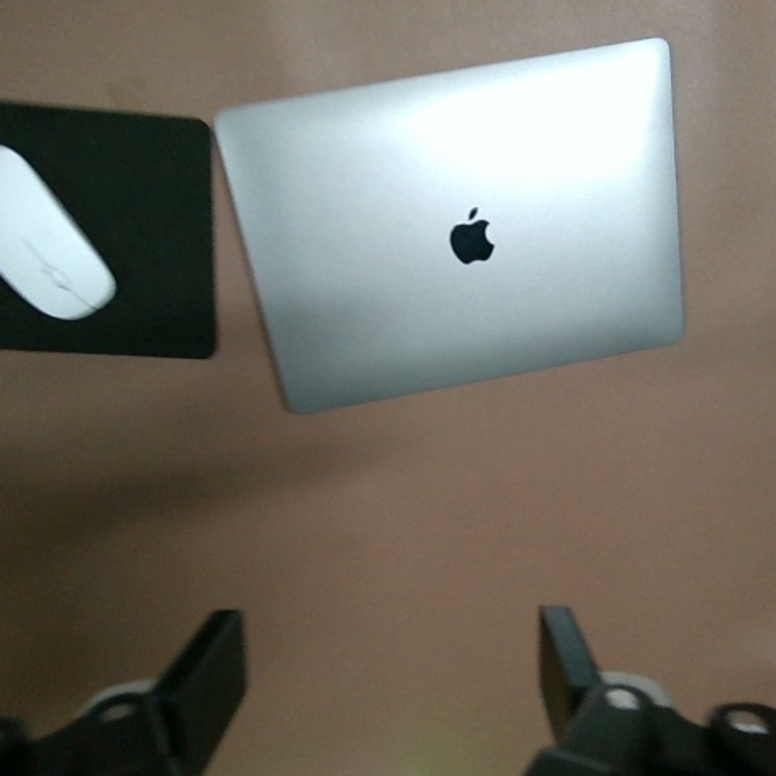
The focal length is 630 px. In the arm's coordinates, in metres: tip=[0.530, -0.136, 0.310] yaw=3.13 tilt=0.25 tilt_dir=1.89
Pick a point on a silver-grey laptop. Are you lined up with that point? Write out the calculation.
Silver-grey laptop: at (455, 227)
Spot straight below the gripper: (383, 347)
Gap right in the image ≈ 0.053 m
Gap up in the image ≈ 0.083 m
Image right, in the arm's axes = (cos(yaw), sin(yaw)) = (cos(3.13), sin(3.13)) = (-1.000, 0.012)
Image up, in the arm's axes = (-sin(yaw), cos(yaw)) = (-0.012, -1.000)
Move = gap right · image right + gap up · image up = 0.053 · (-1.000, 0.012) + 0.083 · (-0.012, -1.000) = (-0.054, -0.082) m
Goal = tip + move = (0.530, -0.136) + (-0.054, -0.082) = (0.476, -0.218) m
Distance to move = √((-0.054)² + (-0.082)²) = 0.098 m
Lined up (within 0.02 m)? 0.098 ≥ 0.02, so no
